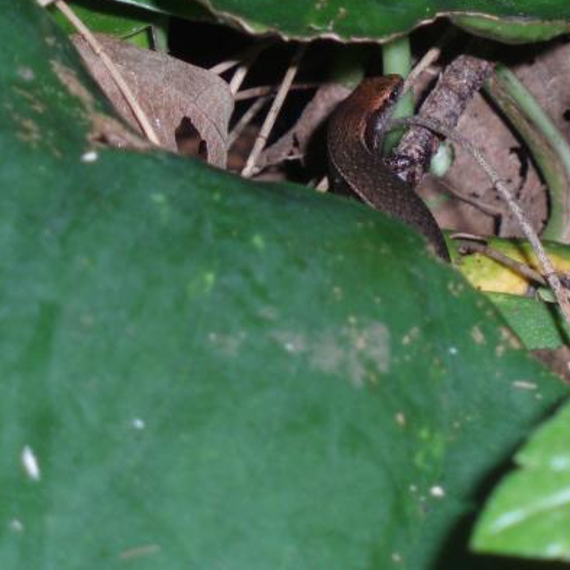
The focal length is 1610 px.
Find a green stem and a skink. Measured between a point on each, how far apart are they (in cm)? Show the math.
Green stem: pixel (544, 155), depth ~ 40.7 cm
Skink: pixel (368, 161), depth ~ 40.7 cm
Offset across the image ~ 4.5 cm
Depth offset = 40.7 - 40.7 = 0.0 cm
Distance = sqrt(offset across the image**2 + depth offset**2) = sqrt(4.5**2 + 0.0**2) = 4.5 cm
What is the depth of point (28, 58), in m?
0.305
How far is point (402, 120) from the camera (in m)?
0.406
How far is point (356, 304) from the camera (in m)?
0.288
